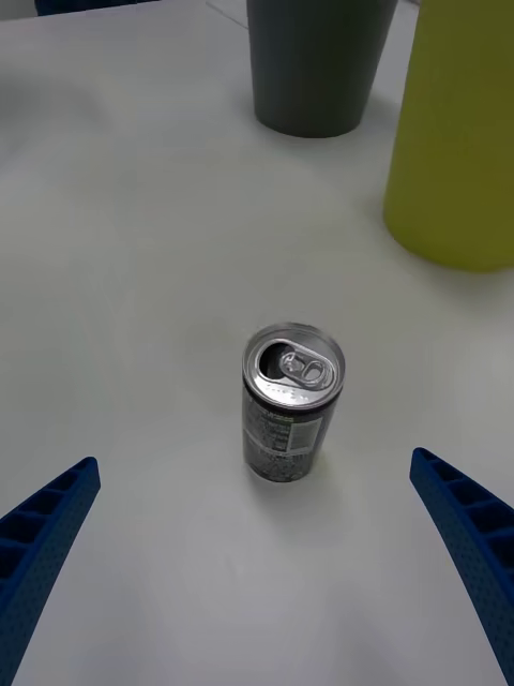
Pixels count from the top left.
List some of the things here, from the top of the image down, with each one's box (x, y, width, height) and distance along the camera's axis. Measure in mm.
dark gray cup: [247, 0, 150, 137]; 481 mm
yellow-green cup: [384, 0, 130, 271]; 358 mm
small black can: [242, 323, 104, 159]; 207 mm

